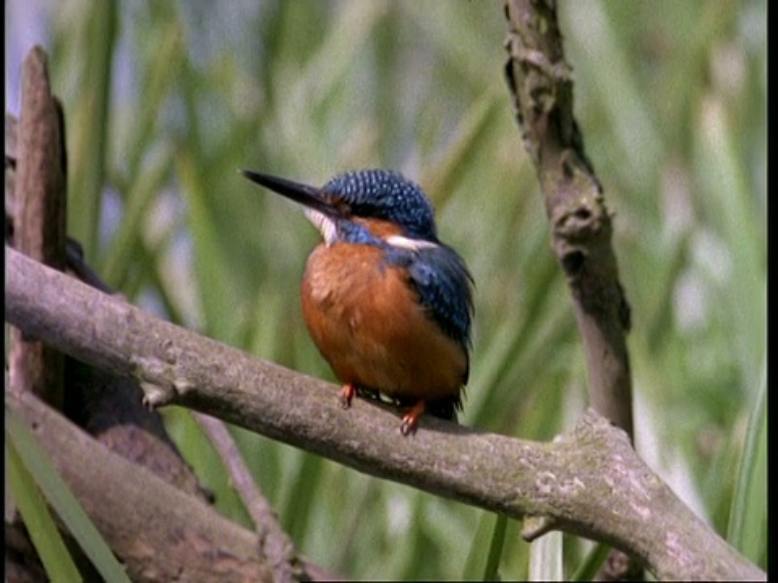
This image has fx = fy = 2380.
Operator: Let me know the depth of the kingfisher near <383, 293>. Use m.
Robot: 0.846
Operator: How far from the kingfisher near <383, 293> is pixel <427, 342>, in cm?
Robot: 2.4
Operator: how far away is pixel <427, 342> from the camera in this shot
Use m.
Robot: 0.841
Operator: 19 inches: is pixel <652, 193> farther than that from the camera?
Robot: Yep
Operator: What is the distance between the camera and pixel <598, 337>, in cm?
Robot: 78.6
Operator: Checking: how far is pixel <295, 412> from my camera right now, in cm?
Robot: 68.0
